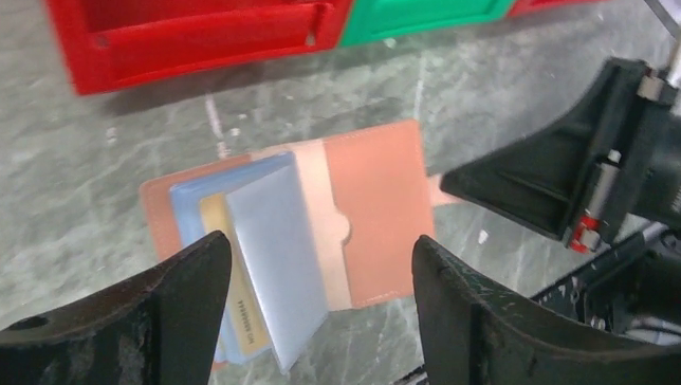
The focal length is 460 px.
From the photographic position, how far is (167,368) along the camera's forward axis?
93mm

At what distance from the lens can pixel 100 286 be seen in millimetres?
215

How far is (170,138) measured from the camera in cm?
22.2

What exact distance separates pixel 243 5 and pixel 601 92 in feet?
0.62

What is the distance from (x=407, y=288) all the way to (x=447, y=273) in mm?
195

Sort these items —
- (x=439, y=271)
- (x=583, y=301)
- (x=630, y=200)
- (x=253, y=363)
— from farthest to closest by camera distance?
(x=583, y=301) > (x=253, y=363) > (x=630, y=200) > (x=439, y=271)

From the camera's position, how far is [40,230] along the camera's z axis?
200mm

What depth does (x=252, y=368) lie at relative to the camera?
0.26 metres

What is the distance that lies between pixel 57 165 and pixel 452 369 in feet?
0.62

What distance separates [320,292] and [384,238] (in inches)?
1.97

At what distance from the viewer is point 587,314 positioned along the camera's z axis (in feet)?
1.35

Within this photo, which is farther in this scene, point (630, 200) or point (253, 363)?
point (253, 363)

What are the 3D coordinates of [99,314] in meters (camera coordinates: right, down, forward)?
(-0.043, 0.022, 0.081)

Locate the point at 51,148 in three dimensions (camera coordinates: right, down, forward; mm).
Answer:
(-127, -19, 198)

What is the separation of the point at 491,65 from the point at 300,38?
0.17 meters

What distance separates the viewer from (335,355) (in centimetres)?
29.0

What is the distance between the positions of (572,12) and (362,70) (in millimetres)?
208

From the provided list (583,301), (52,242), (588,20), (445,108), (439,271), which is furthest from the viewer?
(583,301)

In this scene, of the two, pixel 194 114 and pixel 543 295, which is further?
pixel 543 295

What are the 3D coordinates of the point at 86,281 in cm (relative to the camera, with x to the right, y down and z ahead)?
(-11.9, 4.2, 21.2)

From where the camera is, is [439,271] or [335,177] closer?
[439,271]

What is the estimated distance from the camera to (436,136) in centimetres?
30.8

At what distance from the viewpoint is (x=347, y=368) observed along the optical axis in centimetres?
29.6
